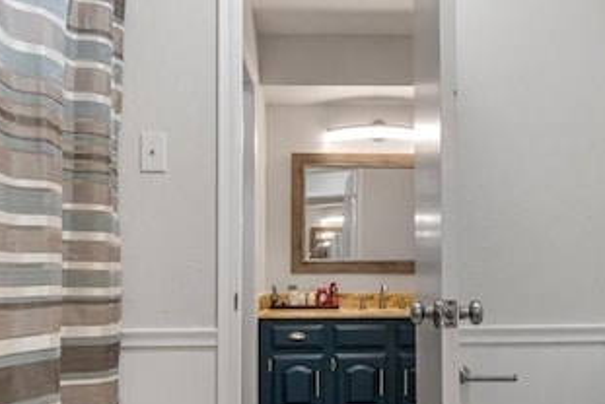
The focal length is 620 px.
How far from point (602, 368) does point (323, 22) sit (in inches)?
98.5

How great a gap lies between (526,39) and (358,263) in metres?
2.21

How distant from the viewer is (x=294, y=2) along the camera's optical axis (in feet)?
11.1

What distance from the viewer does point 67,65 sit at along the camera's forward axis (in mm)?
1653

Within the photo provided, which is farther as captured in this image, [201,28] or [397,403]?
[397,403]

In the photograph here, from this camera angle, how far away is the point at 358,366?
3349mm

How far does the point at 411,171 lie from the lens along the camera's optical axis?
13.2ft

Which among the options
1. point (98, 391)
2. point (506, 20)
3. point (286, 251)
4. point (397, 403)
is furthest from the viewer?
point (286, 251)

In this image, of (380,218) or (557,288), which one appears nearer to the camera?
(557,288)

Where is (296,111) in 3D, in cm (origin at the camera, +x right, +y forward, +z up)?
(-3, 410, 57)

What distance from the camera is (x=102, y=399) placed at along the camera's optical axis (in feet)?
5.42

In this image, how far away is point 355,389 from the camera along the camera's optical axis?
131 inches

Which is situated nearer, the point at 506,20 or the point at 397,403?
the point at 506,20

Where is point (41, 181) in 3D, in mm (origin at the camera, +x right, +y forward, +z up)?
(-536, 1337, 37)

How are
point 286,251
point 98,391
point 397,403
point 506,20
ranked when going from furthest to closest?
point 286,251, point 397,403, point 506,20, point 98,391

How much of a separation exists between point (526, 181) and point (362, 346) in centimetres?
174

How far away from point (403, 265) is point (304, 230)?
670 mm

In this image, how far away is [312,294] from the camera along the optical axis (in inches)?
150

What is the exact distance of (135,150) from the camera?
194cm

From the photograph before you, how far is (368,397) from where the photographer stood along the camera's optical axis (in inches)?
131

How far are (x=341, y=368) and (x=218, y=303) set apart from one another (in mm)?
1665

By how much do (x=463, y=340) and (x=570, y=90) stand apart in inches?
33.2

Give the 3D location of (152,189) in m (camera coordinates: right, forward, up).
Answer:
(-0.45, 1.93, 0.03)
